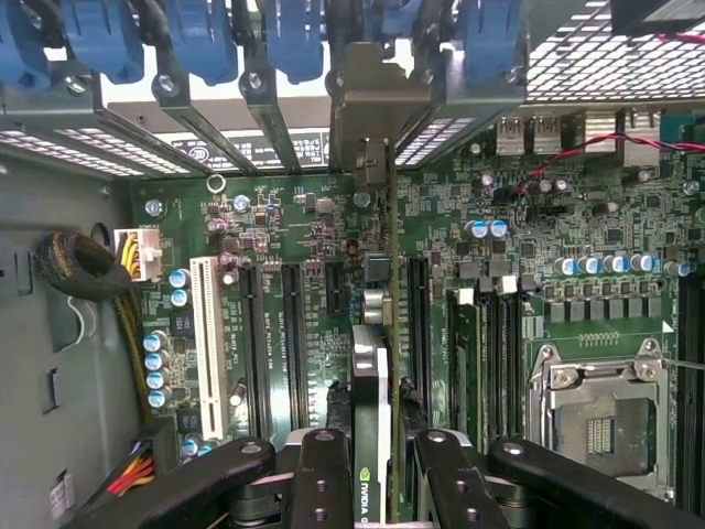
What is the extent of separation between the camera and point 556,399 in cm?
22.1

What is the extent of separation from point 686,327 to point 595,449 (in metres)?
0.080

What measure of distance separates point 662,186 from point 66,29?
257 millimetres

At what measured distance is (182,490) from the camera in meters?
0.081

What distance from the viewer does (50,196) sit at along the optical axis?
6.19 inches

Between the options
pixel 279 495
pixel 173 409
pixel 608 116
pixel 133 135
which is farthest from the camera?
pixel 173 409

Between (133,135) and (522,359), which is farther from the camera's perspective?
(522,359)

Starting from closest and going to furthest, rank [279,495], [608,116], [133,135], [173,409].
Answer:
[279,495] < [133,135] < [608,116] < [173,409]

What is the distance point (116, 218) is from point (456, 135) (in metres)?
0.158

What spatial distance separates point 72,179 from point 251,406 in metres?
0.128

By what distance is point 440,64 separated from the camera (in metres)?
0.104

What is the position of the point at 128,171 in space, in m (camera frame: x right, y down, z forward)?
(-0.094, -0.042, 0.182)

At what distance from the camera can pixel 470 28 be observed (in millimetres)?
90

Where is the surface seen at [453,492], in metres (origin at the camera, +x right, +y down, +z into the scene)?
(0.019, 0.041, 0.080)

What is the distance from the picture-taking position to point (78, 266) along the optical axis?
0.490 ft

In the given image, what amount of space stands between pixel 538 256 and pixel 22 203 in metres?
0.219

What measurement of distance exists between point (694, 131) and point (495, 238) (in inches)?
4.52

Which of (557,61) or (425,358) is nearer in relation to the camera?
(557,61)

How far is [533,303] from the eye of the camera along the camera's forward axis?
0.726 feet

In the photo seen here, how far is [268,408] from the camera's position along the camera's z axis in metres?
0.216

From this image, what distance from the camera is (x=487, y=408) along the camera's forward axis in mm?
222

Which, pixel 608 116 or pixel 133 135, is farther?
pixel 608 116

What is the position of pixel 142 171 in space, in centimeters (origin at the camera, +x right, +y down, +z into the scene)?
(-8.9, -4.2, 18.5)
